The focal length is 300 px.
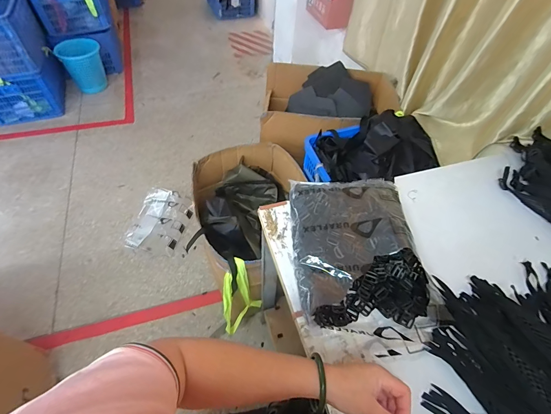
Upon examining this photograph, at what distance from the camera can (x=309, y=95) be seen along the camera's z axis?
4.869 feet

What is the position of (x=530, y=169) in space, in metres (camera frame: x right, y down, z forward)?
(0.658, -0.097, 0.770)

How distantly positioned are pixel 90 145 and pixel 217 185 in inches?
41.69

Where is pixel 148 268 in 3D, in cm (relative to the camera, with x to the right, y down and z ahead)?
(-58.0, 28.2, 136.4)

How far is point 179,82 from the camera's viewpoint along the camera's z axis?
228.0 centimetres

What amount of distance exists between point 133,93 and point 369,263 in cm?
216.2

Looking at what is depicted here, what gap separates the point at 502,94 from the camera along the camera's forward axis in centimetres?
93.6

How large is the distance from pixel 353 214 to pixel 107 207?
4.519 feet

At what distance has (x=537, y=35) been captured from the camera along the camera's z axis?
2.669ft

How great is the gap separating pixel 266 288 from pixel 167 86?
189.0 centimetres

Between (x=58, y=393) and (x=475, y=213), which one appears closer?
(x=58, y=393)

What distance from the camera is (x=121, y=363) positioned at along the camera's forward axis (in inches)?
11.33

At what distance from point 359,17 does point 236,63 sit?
1.237 m

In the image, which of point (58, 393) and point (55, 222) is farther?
point (55, 222)

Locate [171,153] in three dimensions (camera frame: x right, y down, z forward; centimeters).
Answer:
(-63.5, -32.7, 182.3)

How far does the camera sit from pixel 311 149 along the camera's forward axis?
106.1 centimetres

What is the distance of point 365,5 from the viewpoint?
4.666ft

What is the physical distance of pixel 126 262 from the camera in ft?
4.505

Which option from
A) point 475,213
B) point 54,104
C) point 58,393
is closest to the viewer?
point 58,393

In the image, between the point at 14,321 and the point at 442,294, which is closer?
the point at 442,294

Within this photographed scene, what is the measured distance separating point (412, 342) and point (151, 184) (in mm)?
1489

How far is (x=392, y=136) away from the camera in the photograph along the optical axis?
107.0 cm

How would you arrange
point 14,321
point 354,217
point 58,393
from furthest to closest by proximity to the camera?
point 14,321 → point 354,217 → point 58,393
